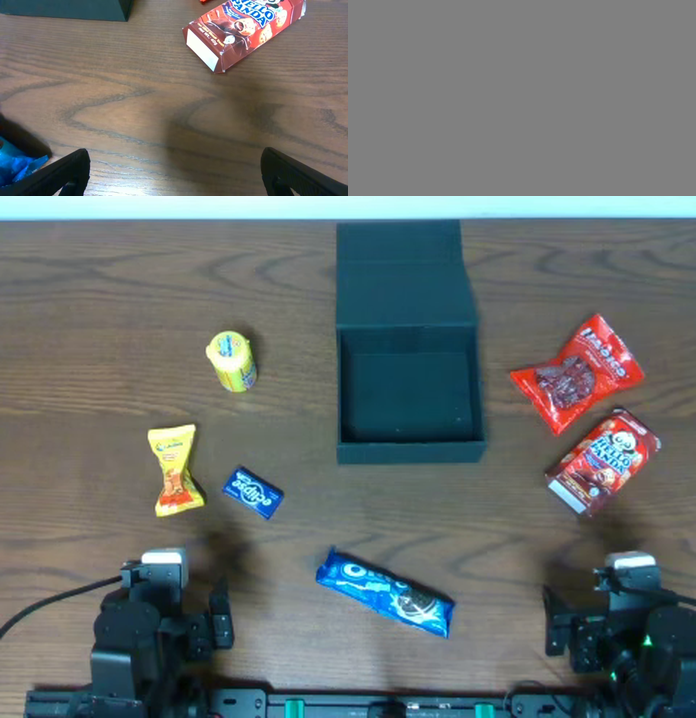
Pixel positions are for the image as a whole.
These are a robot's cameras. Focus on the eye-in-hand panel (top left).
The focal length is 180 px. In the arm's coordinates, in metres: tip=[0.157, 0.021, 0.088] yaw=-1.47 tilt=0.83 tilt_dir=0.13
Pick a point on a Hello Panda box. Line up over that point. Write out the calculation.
Hello Panda box: pixel (245, 27)
Going straight down, the gripper lands at: (175, 167)
Offset right in the picture ≈ 0.079 m
Offset up in the picture ≈ 0.147 m
Picture right, in the arm's axes = (cos(yaw), sin(yaw)) = (cos(-1.47), sin(-1.47)) = (0.101, -0.995)
Picture up, in the arm's axes = (-sin(yaw), cos(yaw)) = (0.995, 0.101)
Move = offset right × picture right + offset up × picture up = 0.079 × (0.101, -0.995) + 0.147 × (0.995, 0.101) = (0.154, -0.064) m
New position = tip + move = (0.157, 0.021) + (0.154, -0.064) = (0.311, -0.043) m
Length of the move = √(0.154² + (-0.064)²) = 0.167 m
Lined up to begin with (within 0.02 m)? 0.167 ≥ 0.02, so no
